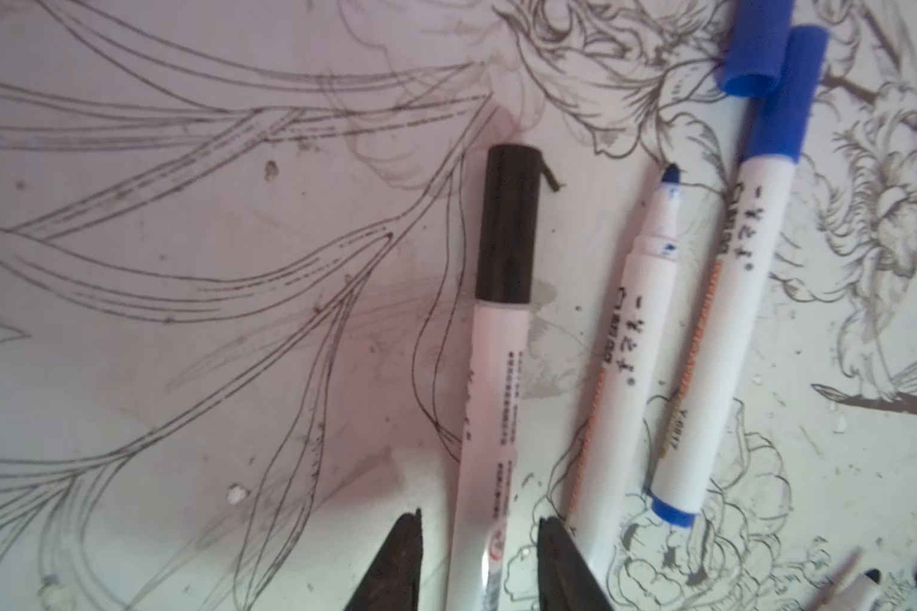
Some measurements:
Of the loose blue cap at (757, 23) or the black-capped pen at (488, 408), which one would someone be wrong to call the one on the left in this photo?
the loose blue cap
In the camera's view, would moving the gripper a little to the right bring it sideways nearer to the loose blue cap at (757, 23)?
yes
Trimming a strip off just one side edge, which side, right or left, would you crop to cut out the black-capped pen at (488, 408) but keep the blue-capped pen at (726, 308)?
left
